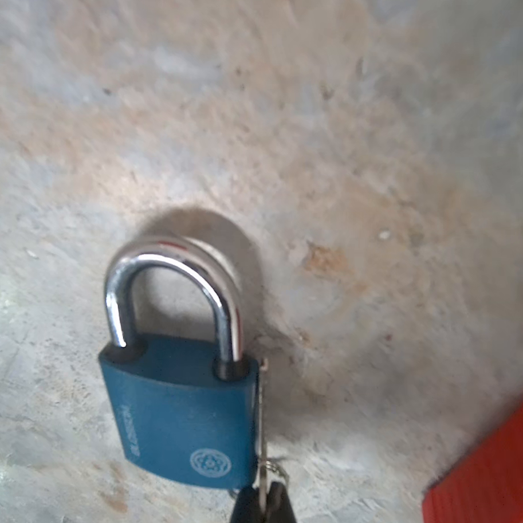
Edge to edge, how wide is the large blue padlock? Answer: Around 36 mm
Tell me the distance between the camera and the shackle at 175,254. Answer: Around 76 mm
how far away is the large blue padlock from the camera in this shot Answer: Around 83 mm
